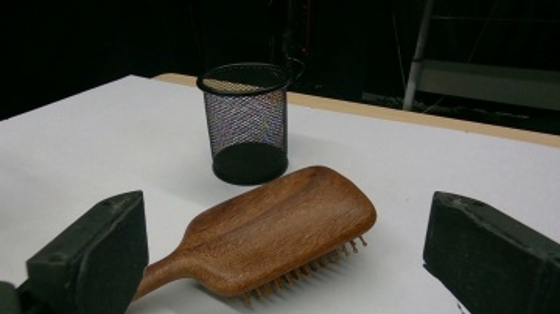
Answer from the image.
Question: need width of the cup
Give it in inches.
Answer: around 3.0 inches

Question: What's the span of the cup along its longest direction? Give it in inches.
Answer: around 4.9 inches

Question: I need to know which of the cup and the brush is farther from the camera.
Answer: the cup

